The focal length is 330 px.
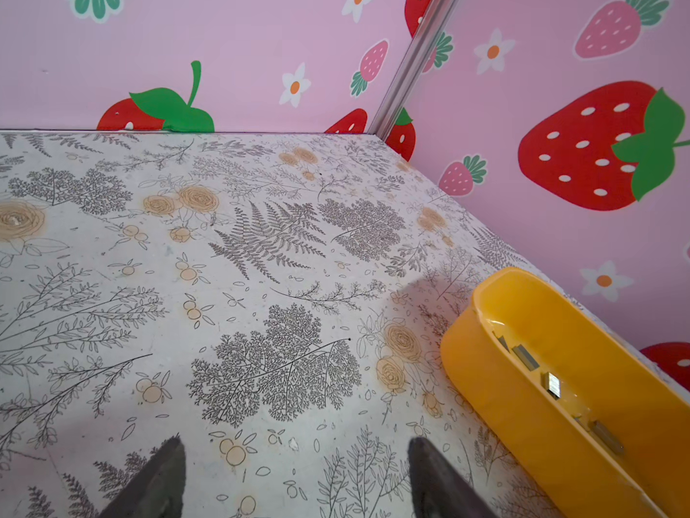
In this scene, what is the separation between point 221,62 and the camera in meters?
0.404

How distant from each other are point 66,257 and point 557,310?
0.451 m

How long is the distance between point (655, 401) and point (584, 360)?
0.055 meters

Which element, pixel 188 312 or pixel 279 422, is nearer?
pixel 279 422

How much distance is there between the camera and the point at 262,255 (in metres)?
0.303

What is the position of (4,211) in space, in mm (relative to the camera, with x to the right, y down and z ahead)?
(-251, -33, 207)

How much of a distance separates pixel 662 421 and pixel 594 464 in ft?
0.536

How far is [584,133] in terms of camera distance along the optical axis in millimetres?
567

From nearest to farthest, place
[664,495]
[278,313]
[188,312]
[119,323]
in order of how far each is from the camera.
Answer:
[119,323] < [188,312] < [278,313] < [664,495]

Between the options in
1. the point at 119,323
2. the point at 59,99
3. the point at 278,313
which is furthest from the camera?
the point at 59,99

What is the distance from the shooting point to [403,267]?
1.314ft

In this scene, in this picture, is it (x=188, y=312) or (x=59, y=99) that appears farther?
(x=59, y=99)

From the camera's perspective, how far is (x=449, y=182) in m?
0.707

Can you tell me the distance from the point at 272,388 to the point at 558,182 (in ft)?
1.924

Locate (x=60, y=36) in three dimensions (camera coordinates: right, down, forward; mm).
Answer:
(-265, -194, 274)

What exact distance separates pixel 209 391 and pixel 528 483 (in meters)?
0.253

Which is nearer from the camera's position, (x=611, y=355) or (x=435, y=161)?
(x=611, y=355)

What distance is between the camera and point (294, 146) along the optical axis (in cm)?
49.7

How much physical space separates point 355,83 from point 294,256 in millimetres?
424

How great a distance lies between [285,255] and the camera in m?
0.319

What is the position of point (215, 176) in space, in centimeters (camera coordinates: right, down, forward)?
(-14.9, -8.6, 35.3)

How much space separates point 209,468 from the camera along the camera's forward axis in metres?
0.169

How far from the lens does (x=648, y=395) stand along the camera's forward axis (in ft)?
1.111
